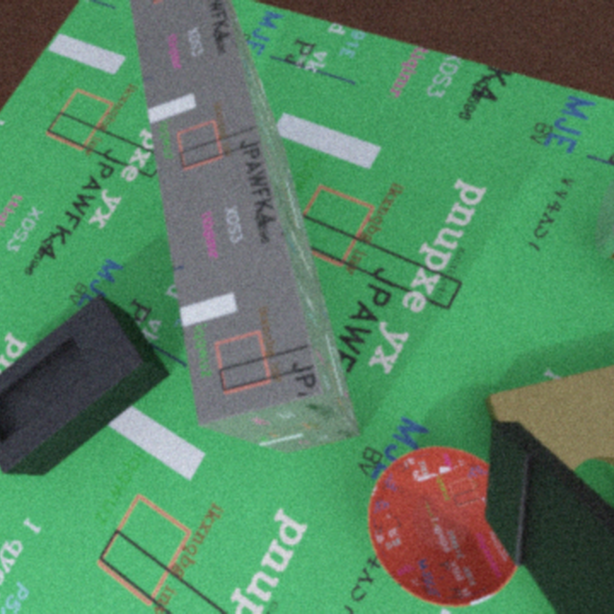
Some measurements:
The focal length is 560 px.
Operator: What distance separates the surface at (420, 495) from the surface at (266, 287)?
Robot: 7.7 inches
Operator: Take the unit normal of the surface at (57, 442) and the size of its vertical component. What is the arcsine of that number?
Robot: 1°
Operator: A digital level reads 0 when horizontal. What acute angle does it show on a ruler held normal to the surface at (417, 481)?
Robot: 45°
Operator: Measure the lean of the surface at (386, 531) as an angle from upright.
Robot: 36°
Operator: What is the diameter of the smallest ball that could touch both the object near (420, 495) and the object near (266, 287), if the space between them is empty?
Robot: 1.1 inches
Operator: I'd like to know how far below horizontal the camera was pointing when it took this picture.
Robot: 70°
